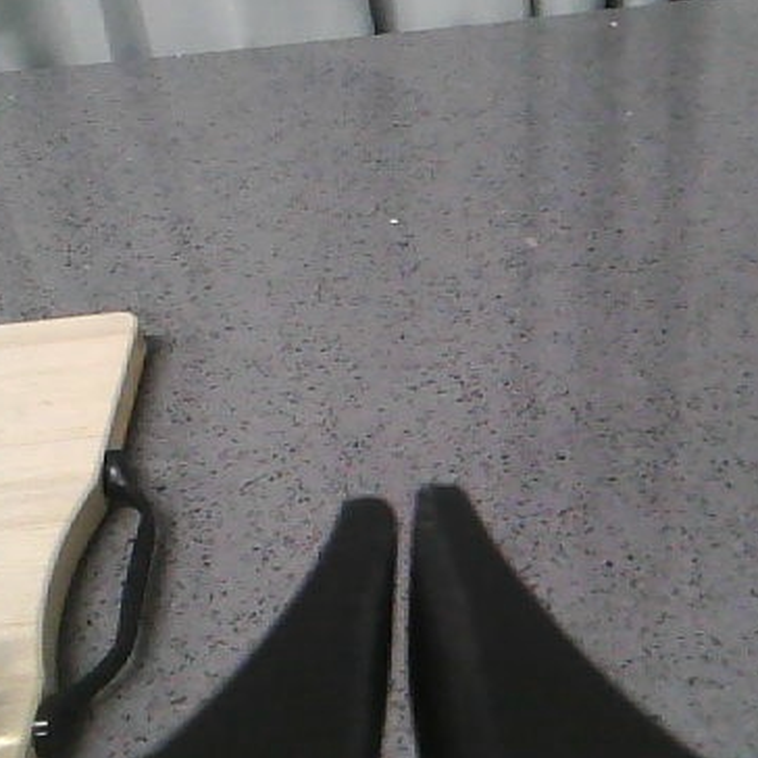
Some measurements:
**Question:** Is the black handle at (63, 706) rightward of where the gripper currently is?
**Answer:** nope

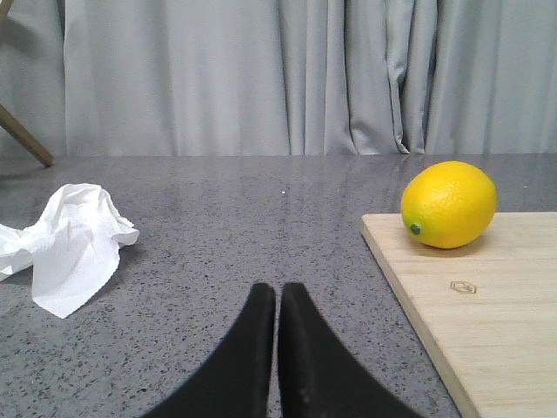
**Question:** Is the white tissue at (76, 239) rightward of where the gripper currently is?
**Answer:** nope

